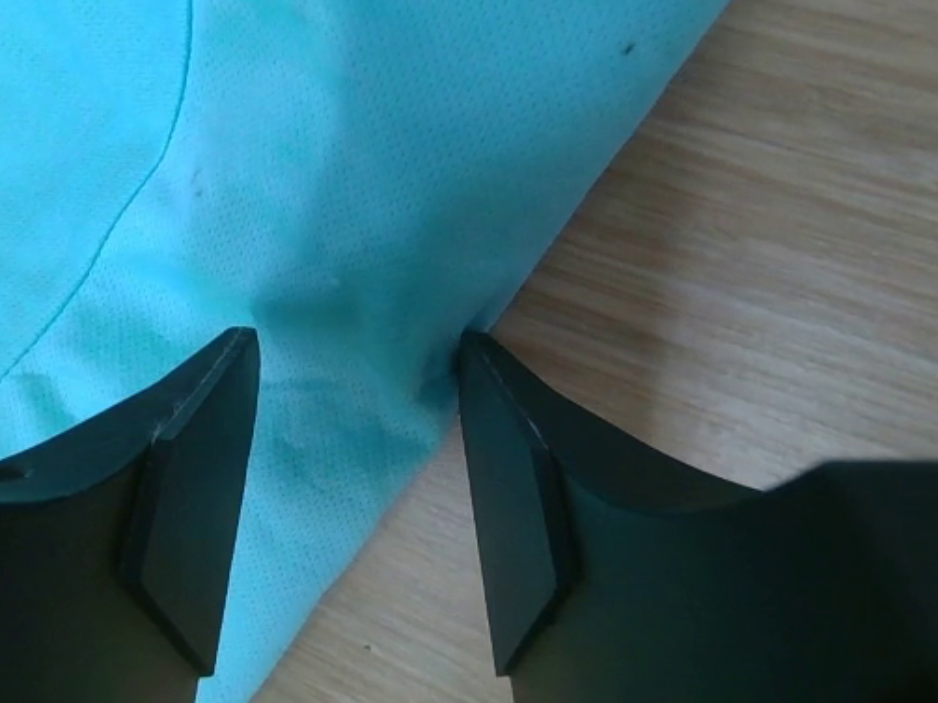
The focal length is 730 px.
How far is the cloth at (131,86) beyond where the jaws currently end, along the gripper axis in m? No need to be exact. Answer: That'd be 0.05 meters.
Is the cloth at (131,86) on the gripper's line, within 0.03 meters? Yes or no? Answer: No
